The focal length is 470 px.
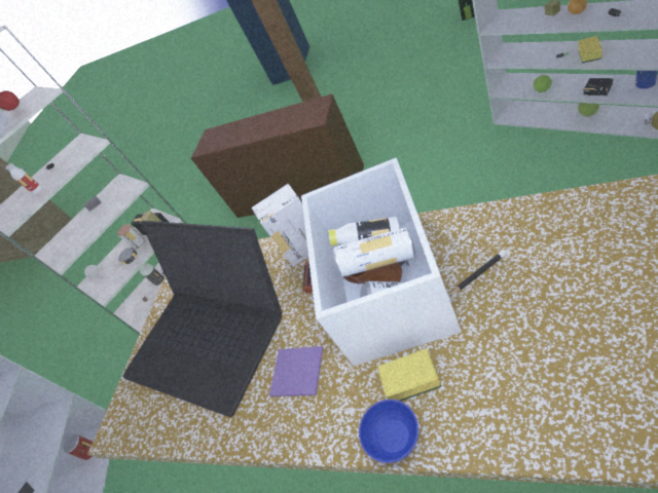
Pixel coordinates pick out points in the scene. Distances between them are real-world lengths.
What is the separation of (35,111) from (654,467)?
2.044m

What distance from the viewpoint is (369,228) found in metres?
0.838

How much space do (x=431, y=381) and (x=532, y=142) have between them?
1.698 m

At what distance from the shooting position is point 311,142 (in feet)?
6.879

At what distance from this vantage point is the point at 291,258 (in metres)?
1.042

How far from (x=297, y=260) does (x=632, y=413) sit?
0.670 meters

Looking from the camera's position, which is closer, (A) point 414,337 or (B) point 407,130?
(A) point 414,337

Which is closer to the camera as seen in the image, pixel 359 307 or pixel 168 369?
pixel 359 307

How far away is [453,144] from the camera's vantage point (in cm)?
228.8

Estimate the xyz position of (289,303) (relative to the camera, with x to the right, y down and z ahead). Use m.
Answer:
(-0.085, 0.122, 0.995)

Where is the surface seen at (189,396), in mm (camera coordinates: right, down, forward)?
(-277, 300, 927)

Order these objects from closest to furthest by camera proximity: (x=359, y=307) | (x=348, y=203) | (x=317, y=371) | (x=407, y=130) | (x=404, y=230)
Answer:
(x=359, y=307) < (x=404, y=230) < (x=317, y=371) < (x=348, y=203) < (x=407, y=130)

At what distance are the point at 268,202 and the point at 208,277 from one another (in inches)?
8.60

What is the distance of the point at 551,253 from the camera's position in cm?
83.0

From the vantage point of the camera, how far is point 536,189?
1.921 meters

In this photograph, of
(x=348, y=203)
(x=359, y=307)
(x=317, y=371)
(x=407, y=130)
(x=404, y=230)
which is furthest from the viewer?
(x=407, y=130)

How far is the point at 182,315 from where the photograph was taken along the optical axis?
108.3 centimetres

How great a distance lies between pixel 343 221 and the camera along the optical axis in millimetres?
981

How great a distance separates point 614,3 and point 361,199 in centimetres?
148.4

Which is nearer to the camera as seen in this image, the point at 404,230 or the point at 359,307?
the point at 359,307

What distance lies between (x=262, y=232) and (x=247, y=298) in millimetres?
1459

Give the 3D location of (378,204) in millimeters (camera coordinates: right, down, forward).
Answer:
(103, -86, 959)

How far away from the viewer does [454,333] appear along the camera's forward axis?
0.802 m
